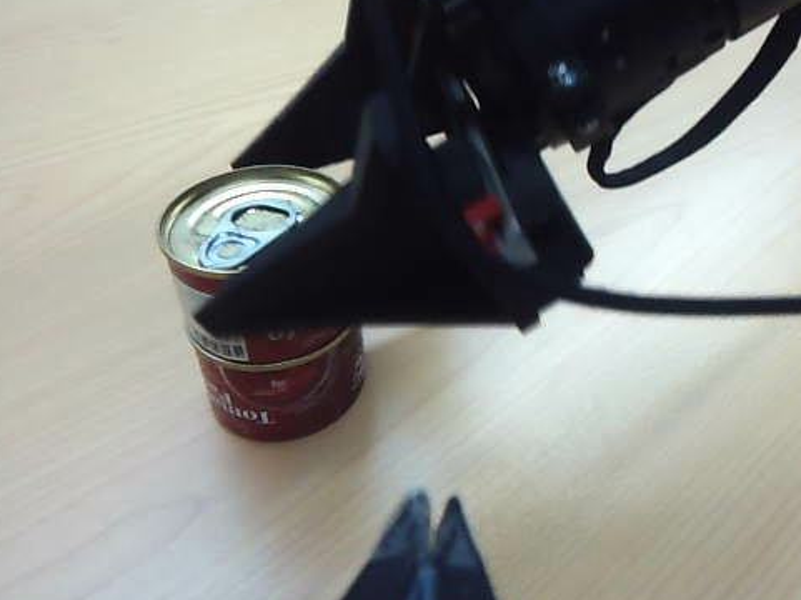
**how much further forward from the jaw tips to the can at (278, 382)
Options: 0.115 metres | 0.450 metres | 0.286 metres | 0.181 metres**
0.115 metres

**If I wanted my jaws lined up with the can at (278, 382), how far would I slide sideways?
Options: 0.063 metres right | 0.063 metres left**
0.063 metres left

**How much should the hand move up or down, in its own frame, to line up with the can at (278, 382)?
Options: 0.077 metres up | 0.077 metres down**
0.077 metres down

